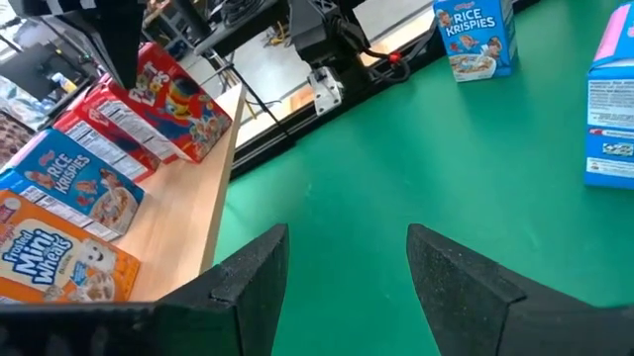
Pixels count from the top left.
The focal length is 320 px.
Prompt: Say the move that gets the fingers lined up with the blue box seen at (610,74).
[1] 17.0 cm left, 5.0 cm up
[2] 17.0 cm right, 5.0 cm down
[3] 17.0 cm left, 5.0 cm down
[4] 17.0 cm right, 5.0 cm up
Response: 4

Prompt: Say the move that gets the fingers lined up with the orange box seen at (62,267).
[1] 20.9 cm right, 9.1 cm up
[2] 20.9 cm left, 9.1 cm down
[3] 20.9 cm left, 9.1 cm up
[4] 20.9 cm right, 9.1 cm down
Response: 2

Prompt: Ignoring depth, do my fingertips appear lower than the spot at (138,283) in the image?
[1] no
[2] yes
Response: 1

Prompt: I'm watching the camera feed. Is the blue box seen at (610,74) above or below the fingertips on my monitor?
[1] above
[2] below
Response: 1

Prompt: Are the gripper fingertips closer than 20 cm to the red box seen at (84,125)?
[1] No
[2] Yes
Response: 1

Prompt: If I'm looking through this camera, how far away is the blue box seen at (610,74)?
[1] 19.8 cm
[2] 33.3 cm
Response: 1

